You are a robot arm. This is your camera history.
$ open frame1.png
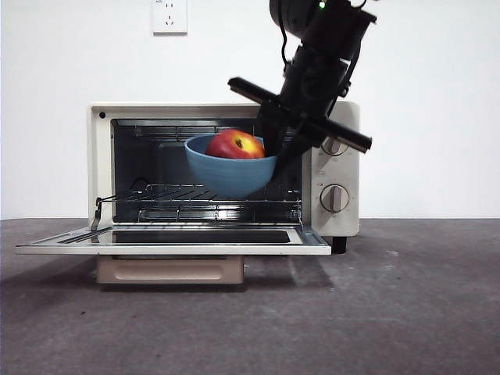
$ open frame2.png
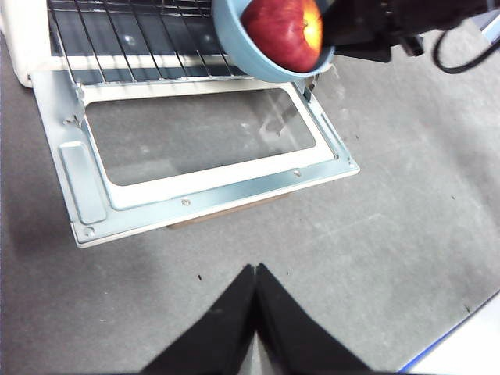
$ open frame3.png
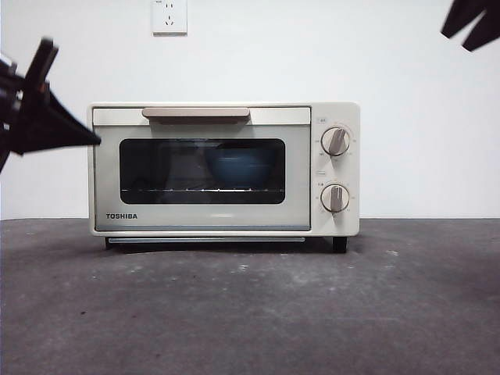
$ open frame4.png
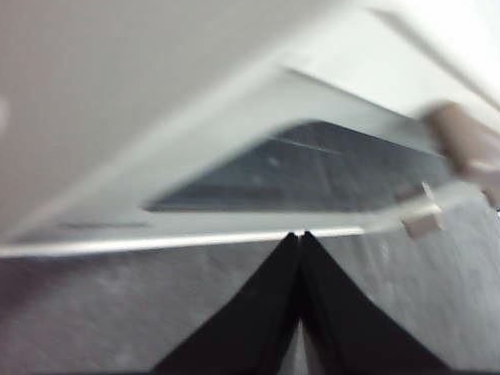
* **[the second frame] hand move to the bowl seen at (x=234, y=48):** Left 0.8 inches, up 3.0 inches and forward 9.6 inches
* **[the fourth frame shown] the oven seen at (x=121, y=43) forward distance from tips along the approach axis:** 1.1 inches
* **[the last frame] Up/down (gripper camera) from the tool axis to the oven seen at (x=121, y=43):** Up
